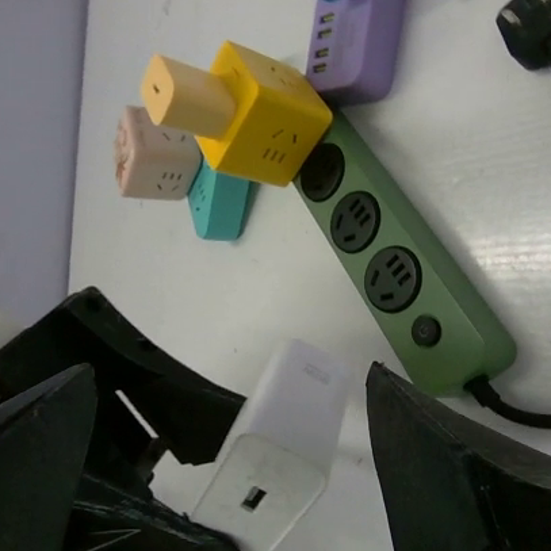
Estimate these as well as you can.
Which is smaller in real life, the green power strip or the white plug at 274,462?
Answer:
the white plug
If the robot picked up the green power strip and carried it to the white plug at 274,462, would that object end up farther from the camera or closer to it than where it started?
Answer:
closer
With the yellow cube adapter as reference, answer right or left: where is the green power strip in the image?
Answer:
right
